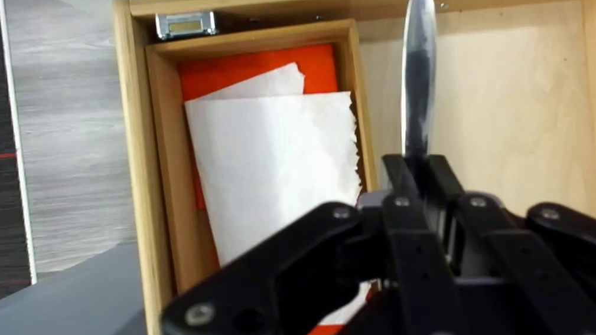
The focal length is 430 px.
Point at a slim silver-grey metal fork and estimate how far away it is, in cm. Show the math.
Pixel: (420, 70)
Opposite edges: (401, 75), (434, 76)
Apparent span = sqrt((434 - 401)**2 + (76 - 75)**2) = 33 px
True span ~ 1.2 cm
Depth = focal length * true span / apparent span = 430 * 1.2 / 33 = 15.6 cm
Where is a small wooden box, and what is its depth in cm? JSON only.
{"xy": [253, 36], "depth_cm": 31.8}
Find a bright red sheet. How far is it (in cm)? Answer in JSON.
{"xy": [312, 67], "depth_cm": 35.9}
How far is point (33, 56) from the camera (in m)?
1.078
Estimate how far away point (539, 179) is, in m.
0.382
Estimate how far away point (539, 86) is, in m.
0.380
